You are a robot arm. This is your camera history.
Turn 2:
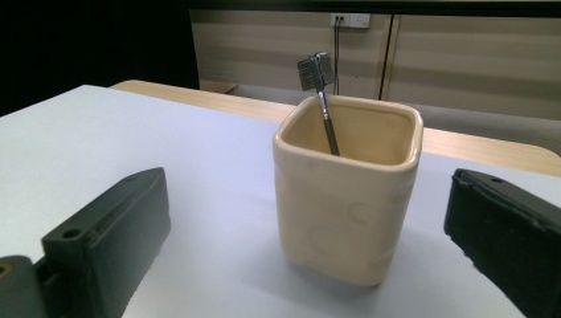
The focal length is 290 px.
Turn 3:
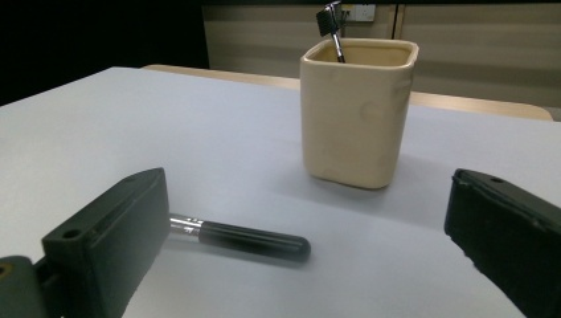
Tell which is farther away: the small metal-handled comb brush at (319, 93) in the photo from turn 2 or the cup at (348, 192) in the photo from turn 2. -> small metal-handled comb brush
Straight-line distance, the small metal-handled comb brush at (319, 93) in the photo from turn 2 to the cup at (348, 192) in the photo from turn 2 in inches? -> 3.5
